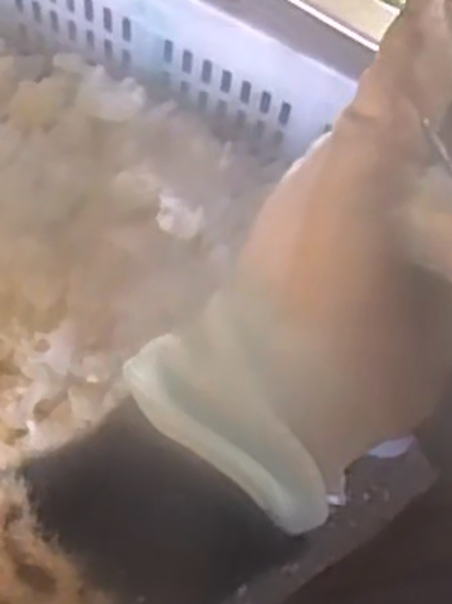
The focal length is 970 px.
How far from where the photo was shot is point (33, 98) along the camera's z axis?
0.776 meters

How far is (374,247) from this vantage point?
247mm

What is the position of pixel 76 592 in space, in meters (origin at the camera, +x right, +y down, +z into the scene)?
(-0.038, 0.074, 0.243)

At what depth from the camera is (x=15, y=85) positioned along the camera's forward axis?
2.565 ft

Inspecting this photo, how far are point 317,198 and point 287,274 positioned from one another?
2.1 cm

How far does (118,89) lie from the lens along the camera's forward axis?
29.57 inches

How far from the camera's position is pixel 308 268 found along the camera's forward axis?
0.245 metres

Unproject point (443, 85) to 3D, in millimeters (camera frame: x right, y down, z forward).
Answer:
(56, -56, 253)

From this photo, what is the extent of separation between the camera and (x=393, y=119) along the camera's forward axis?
0.813 ft

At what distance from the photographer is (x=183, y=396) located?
0.813 ft

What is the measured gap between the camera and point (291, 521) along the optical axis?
254mm

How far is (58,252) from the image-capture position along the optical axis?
0.658 metres

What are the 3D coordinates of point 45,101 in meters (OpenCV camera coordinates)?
(-0.143, -0.158, 0.775)
